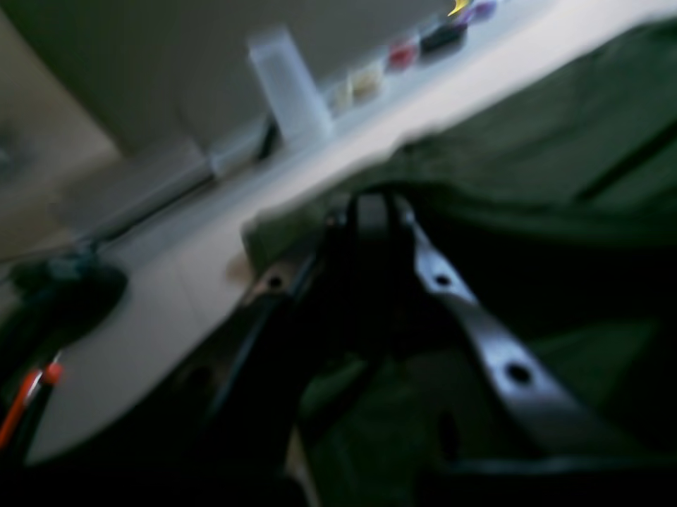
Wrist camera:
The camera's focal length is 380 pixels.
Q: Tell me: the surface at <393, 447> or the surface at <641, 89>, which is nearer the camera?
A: surface at <393, 447>
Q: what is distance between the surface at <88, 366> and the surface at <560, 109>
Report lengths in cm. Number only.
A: 55.7
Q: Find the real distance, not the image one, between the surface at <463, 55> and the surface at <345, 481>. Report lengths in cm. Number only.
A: 61.3
